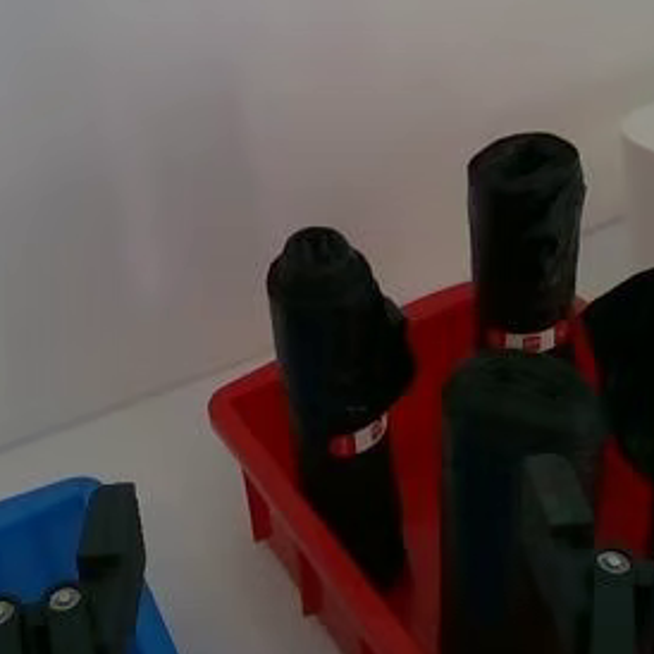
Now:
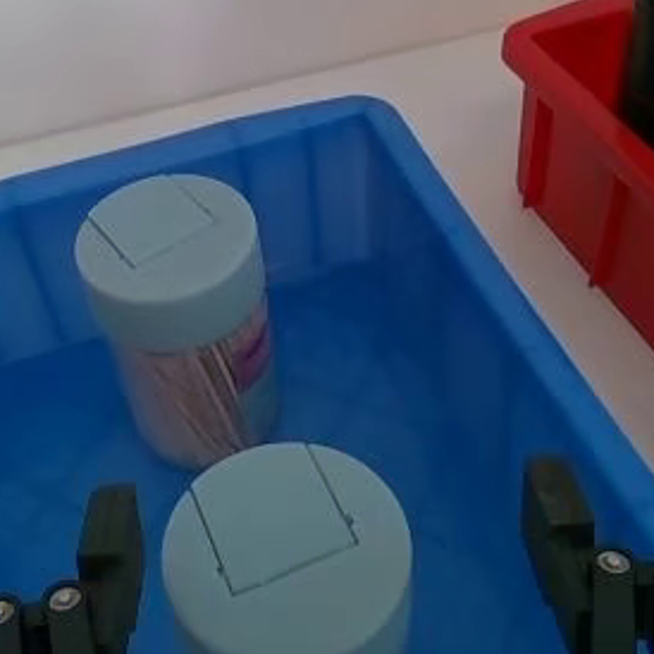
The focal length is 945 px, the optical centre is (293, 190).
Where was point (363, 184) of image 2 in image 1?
hidden
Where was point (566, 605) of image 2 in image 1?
on the gripper
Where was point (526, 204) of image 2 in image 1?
[257, 538]
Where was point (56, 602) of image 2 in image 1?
on the gripper
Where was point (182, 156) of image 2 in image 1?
out of view
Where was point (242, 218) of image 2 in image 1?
out of view
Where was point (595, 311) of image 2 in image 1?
[309, 641]
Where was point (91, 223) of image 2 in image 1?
out of view
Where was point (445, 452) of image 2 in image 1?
out of view
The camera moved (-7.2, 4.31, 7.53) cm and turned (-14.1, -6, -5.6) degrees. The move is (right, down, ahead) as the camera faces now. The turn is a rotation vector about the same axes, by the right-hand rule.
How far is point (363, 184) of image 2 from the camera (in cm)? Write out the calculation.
In image 1: hidden, so can't triangulate
Depth by eye: about 32.4 cm
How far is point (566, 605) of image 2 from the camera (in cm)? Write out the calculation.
In image 1: it moves with the camera, so can't triangulate
Depth by eye: about 14.8 cm
